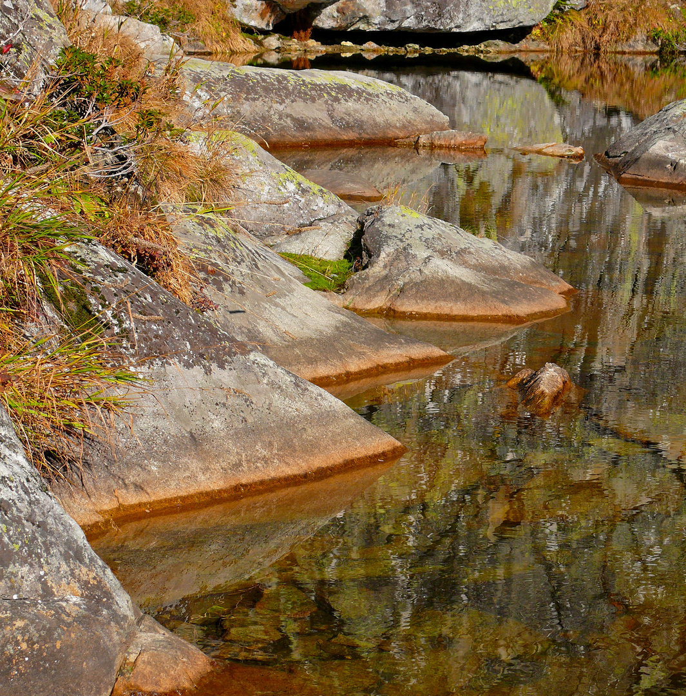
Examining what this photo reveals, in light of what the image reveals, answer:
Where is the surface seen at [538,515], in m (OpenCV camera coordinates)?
(1.05, 0.90, 4.70)

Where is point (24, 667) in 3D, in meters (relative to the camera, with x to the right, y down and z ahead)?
(-1.11, 1.11, 3.06)

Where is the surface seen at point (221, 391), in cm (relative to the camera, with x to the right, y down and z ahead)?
(-70, 25, 508)

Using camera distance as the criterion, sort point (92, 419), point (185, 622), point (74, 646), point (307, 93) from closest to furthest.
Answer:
point (74, 646)
point (185, 622)
point (92, 419)
point (307, 93)

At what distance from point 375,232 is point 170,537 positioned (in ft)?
16.3

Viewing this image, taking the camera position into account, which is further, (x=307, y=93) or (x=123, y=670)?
(x=307, y=93)

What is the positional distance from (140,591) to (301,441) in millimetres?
1462

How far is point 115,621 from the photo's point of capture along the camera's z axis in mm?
3357

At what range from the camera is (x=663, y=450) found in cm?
556

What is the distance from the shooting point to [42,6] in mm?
6605

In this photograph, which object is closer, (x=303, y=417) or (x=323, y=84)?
(x=303, y=417)

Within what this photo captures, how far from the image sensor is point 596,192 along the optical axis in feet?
46.9

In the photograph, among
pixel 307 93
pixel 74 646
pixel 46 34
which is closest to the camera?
pixel 74 646

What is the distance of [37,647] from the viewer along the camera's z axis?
311 cm

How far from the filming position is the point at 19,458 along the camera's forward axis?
11.6 ft

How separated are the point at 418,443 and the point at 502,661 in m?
2.22

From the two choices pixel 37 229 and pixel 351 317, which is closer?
pixel 37 229

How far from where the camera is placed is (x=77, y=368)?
14.3 ft

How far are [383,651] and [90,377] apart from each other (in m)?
2.01

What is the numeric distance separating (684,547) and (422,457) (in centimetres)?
161

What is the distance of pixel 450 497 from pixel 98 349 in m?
2.09

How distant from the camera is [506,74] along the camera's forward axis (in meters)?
27.8

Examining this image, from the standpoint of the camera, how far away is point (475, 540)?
4.43 m
